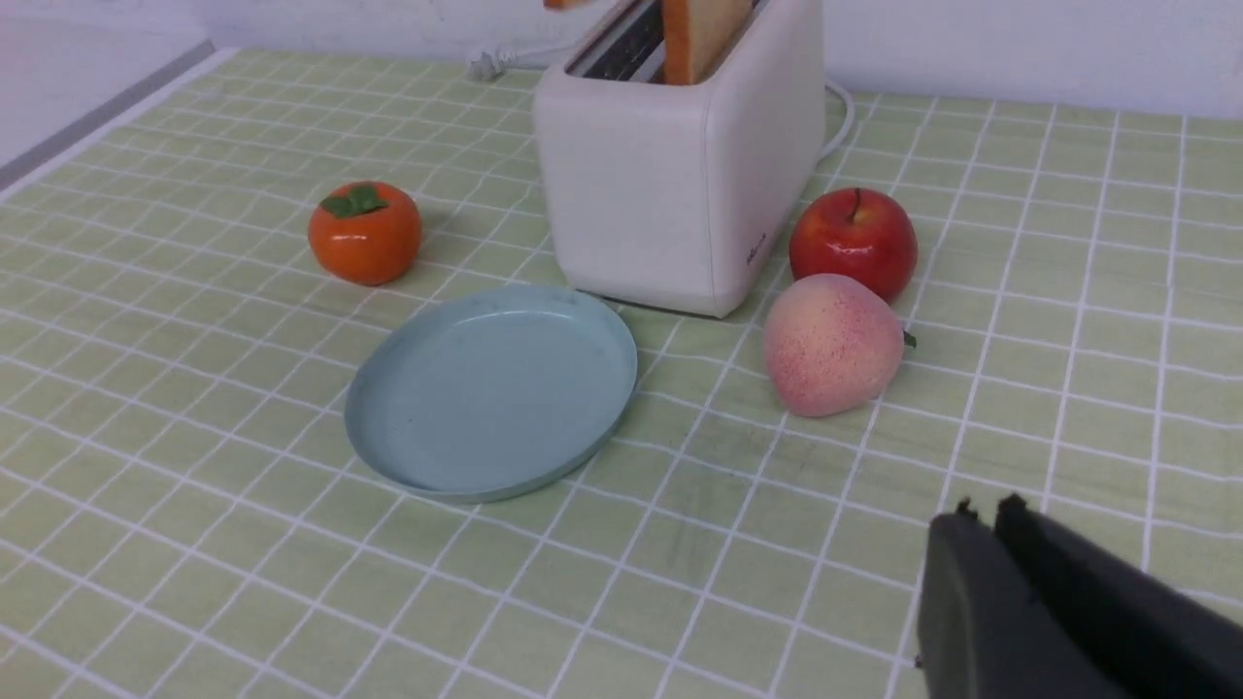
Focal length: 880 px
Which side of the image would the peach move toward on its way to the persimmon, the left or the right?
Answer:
Left
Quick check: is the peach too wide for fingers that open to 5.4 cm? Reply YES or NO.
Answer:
YES
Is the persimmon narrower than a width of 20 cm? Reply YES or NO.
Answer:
YES
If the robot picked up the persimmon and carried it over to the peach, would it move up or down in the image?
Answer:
Down
